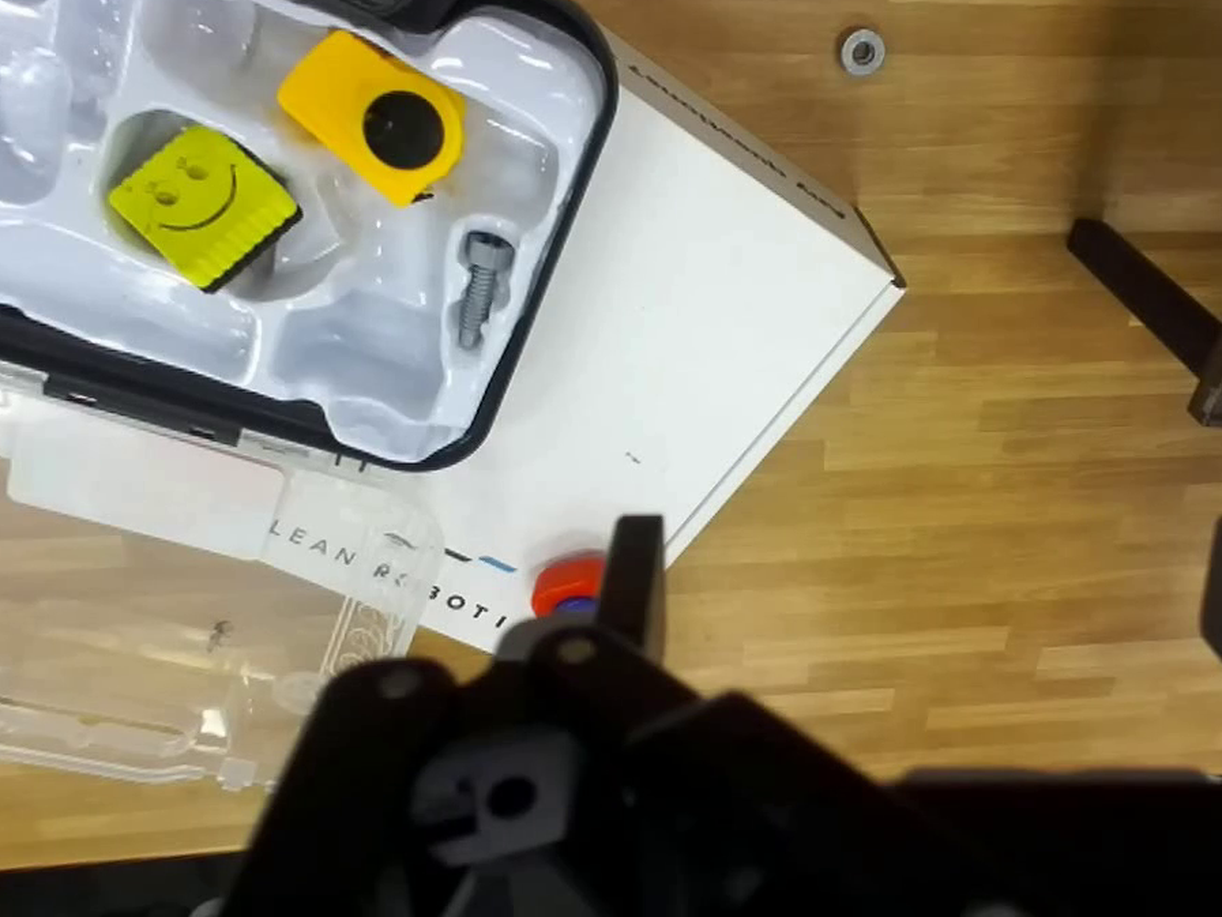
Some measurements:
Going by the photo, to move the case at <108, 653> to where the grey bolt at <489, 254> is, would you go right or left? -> right
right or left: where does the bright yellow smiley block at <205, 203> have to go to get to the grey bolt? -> right
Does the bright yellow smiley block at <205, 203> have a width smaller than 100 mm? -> yes
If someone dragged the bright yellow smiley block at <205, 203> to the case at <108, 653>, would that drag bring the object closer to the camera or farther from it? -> farther
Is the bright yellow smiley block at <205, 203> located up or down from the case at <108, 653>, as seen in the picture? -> up
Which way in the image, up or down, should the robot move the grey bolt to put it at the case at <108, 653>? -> down
